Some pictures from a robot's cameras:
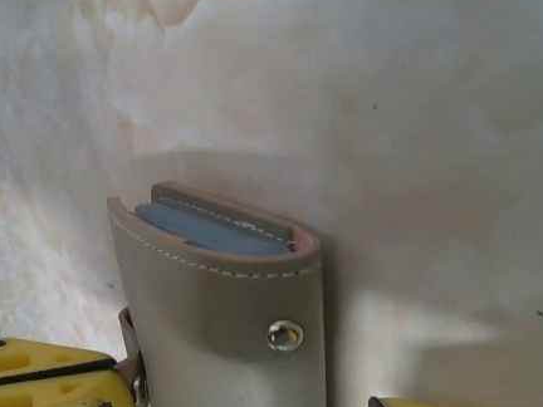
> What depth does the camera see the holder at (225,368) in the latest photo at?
9.7cm
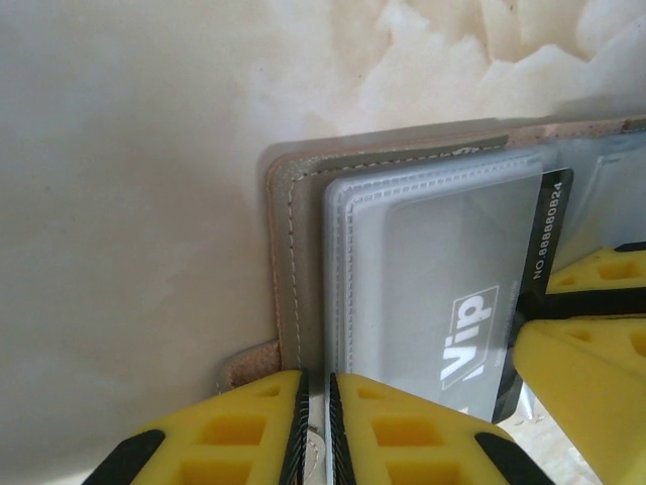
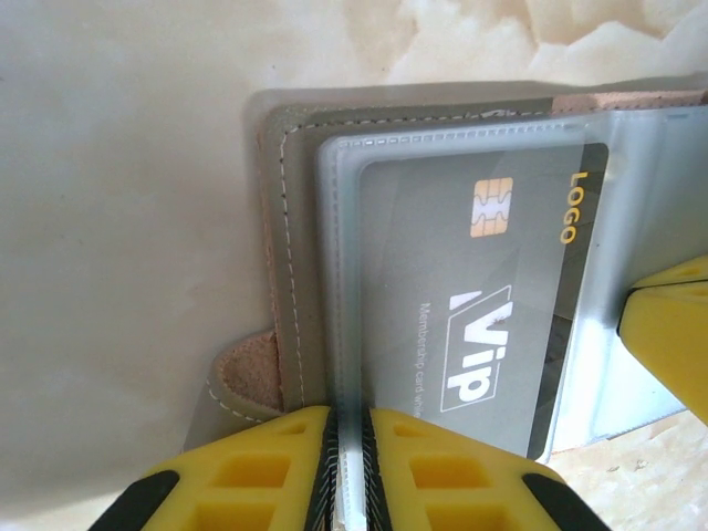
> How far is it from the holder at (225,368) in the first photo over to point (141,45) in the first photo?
8.7cm
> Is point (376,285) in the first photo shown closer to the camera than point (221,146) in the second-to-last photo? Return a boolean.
false
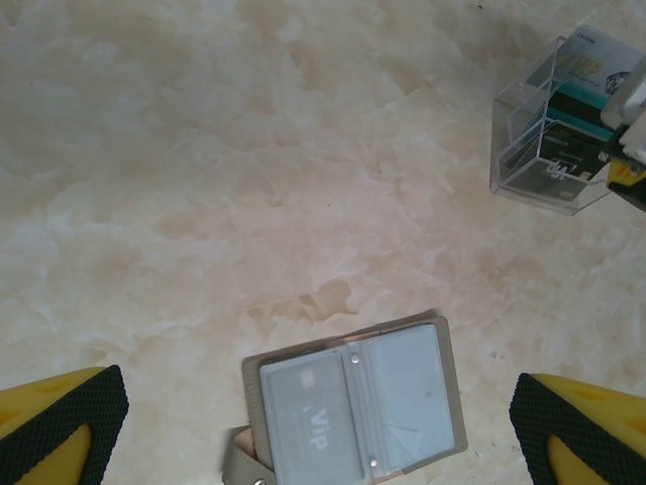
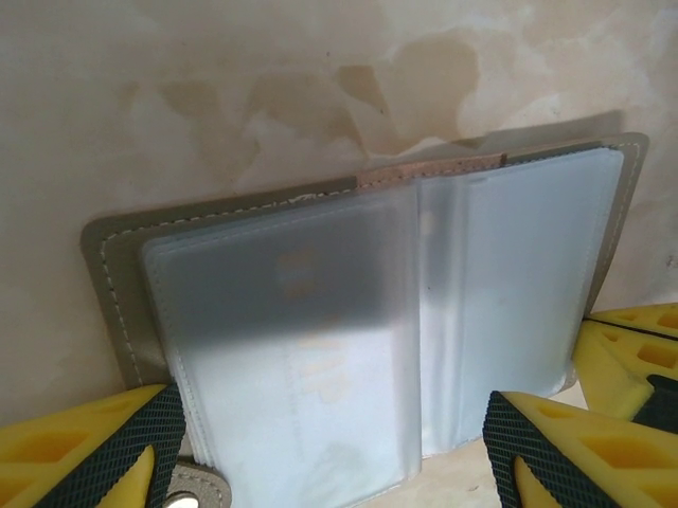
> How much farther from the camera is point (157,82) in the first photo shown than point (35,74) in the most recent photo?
6.4cm
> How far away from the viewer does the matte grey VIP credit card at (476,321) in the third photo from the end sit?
9.2cm
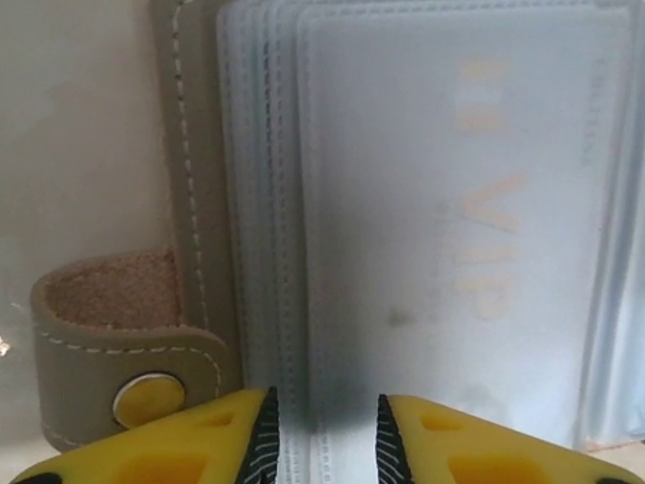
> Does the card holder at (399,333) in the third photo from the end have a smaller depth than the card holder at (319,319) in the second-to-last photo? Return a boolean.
false
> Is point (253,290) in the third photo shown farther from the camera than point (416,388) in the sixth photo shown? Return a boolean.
false
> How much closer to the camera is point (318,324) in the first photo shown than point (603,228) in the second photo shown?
2.3cm
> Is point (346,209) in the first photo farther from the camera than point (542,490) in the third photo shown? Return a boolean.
true
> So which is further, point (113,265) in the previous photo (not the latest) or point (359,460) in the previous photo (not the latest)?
point (359,460) in the previous photo (not the latest)
